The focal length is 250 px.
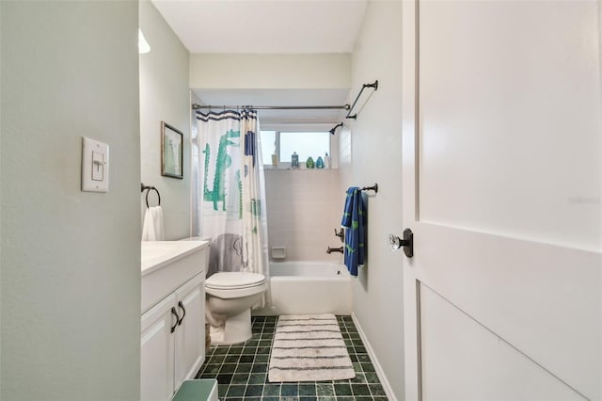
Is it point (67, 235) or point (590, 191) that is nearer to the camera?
point (590, 191)

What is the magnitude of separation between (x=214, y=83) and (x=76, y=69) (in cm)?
211

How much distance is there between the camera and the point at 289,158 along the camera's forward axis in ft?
10.7

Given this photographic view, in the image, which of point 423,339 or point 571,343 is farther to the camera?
point 423,339

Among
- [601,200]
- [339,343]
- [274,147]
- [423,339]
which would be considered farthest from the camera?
[274,147]

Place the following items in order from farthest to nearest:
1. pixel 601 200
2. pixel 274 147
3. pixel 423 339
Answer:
pixel 274 147 → pixel 423 339 → pixel 601 200

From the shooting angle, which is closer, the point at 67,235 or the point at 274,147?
the point at 67,235

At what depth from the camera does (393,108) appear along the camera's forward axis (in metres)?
1.30

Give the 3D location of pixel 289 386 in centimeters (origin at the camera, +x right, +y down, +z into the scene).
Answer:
(-7, 111, 151)

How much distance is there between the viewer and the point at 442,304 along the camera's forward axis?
23.9 inches

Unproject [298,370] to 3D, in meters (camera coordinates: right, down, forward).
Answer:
(-0.02, 1.10, 1.63)

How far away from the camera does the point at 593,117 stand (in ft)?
1.00

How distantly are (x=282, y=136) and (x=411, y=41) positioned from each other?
8.47ft

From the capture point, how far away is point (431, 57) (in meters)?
0.65

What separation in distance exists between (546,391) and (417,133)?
588mm

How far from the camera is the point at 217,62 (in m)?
2.36

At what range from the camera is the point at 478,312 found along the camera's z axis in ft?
1.57

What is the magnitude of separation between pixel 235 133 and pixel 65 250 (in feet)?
7.01

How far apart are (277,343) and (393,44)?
2111 millimetres

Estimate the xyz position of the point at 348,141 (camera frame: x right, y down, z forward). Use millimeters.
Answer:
(491, -607, 2604)

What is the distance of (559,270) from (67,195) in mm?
757

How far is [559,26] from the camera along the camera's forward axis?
1.12 ft

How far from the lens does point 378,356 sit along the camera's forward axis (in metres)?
1.61
